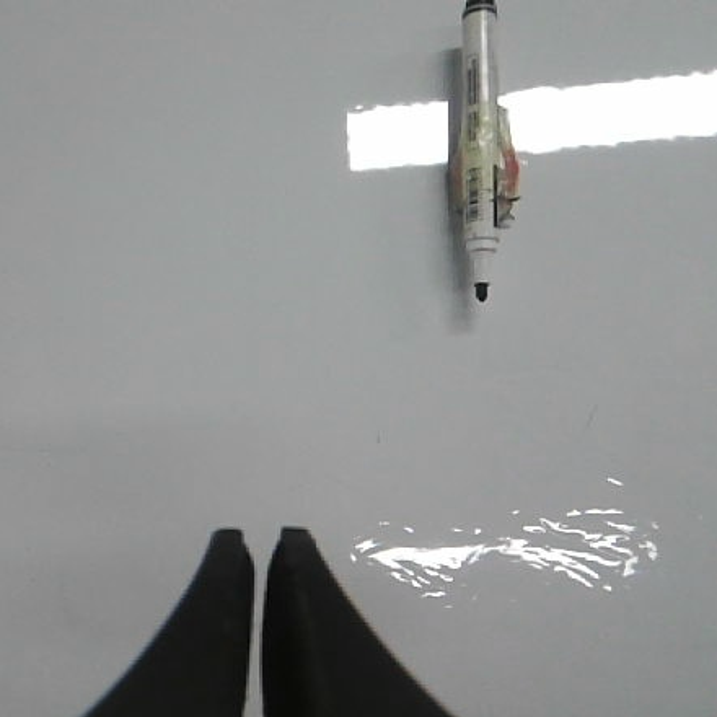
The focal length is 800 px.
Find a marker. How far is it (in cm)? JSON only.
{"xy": [484, 170], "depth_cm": 34.2}
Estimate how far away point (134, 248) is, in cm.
37.4
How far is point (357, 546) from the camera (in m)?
0.343
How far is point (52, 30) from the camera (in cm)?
39.6
